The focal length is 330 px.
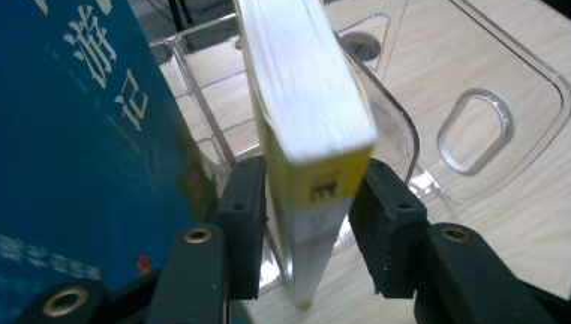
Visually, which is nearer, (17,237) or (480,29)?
(17,237)

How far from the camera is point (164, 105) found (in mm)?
188

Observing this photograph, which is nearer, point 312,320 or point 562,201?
point 312,320

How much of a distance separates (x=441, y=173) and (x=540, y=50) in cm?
22.0

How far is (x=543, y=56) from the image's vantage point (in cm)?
37.4

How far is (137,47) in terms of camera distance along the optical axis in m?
0.156

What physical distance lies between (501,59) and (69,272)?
0.215 meters

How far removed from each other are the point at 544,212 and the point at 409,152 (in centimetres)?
21.1

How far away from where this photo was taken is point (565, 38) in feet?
1.271

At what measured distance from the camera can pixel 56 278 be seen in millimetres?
74

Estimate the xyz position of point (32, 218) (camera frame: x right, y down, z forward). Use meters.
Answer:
(-0.058, 0.013, 0.072)

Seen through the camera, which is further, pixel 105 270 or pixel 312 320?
pixel 312 320

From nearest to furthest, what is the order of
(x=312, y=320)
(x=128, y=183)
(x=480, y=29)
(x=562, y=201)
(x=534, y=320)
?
1. (x=534, y=320)
2. (x=128, y=183)
3. (x=480, y=29)
4. (x=312, y=320)
5. (x=562, y=201)

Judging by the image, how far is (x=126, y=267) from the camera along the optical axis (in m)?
0.105

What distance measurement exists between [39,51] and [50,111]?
0.019 metres

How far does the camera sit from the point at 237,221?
73 millimetres

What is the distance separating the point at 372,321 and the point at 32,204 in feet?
0.764

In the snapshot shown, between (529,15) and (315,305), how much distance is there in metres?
0.432

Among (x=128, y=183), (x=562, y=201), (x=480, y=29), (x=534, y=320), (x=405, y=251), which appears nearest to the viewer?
(x=534, y=320)

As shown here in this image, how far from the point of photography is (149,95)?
168 millimetres

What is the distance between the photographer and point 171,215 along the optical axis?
0.163 m

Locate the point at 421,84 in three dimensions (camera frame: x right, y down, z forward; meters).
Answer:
(0.146, -0.083, 0.351)

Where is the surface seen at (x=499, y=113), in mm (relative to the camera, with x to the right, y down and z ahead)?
(126, -29, 193)
